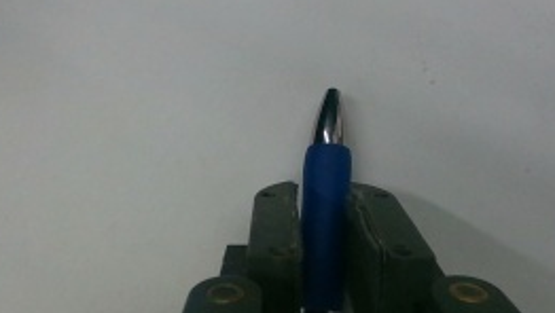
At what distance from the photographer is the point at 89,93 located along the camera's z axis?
0.485 ft

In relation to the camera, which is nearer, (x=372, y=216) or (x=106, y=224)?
(x=372, y=216)

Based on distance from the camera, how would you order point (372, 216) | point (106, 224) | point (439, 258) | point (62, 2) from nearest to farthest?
point (372, 216) < point (439, 258) < point (106, 224) < point (62, 2)

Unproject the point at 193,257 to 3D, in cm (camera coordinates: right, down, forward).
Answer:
(-2.2, 2.7, 12.2)

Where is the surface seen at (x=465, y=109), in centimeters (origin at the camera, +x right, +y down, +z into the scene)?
(4.7, -1.2, 11.6)

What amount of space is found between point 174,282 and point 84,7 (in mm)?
100

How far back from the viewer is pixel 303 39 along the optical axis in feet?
0.438

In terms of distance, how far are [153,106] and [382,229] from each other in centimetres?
8.7

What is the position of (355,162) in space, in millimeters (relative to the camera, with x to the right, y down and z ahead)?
(19, 1, 111)

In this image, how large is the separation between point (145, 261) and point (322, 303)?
0.193ft

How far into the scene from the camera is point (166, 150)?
134 millimetres

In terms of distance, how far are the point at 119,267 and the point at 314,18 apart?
0.090 m

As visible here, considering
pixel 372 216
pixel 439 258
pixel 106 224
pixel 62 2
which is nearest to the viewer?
pixel 372 216

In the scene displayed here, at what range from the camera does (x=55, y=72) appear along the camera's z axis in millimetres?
154

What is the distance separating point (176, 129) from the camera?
13.5 centimetres

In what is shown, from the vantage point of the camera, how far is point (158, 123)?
0.452ft

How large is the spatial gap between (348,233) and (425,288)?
2.2 cm

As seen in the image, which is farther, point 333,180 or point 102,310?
point 102,310

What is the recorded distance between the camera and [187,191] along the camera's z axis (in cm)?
12.8

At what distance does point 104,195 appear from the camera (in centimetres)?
13.5

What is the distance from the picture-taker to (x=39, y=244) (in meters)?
0.136

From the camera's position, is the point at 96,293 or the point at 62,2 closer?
the point at 96,293

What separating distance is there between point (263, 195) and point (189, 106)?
2.09 inches
